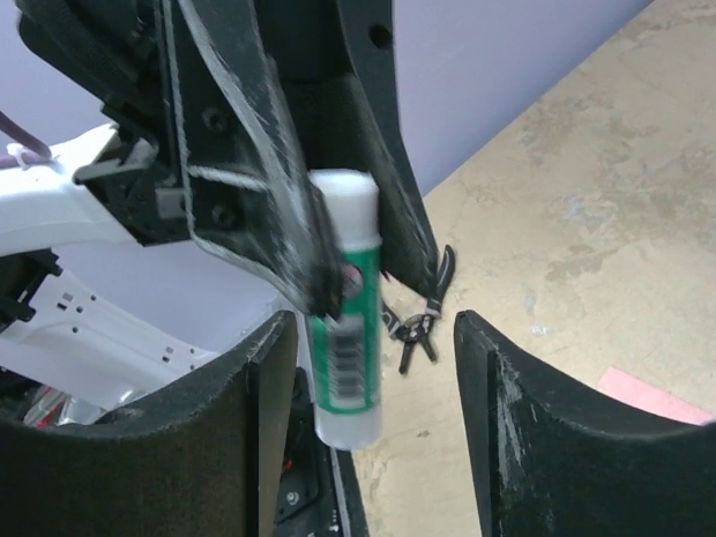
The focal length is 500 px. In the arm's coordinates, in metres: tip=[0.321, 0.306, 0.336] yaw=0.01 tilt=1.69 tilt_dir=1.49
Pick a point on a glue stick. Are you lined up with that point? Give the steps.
Glue stick: pixel (352, 191)
Spot straight below the gripper: below the picture
Error right in the picture ≈ 0.025 m
Error up in the picture ≈ 0.014 m
Picture right, in the arm's axes = (cos(yaw), sin(yaw)) = (cos(0.01), sin(0.01)) = (1.000, 0.010)
Picture up, in the arm's axes = (-sin(yaw), cos(yaw)) = (-0.010, 1.000)
Move = error right × picture right + error up × picture up = 0.025 × (1.000, 0.010) + 0.014 × (-0.010, 1.000) = (0.025, 0.014) m
Target = tip + move = (0.321, 0.306) + (0.025, 0.014) = (0.346, 0.320) m
Length of the move = √(0.025² + 0.014²) = 0.029 m
Lined up (within 0.02 m)? 0.029 ≥ 0.02, so no
